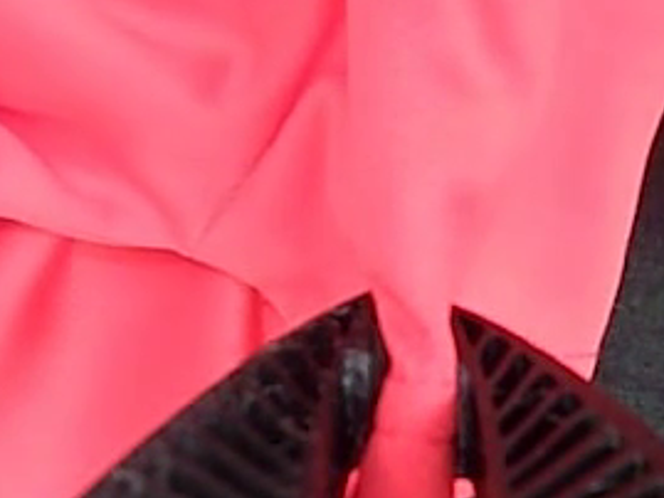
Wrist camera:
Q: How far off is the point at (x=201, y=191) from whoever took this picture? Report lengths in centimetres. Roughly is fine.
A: 16
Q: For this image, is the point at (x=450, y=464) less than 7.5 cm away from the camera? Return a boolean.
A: False
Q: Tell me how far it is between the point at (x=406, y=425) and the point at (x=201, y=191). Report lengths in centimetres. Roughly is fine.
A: 6
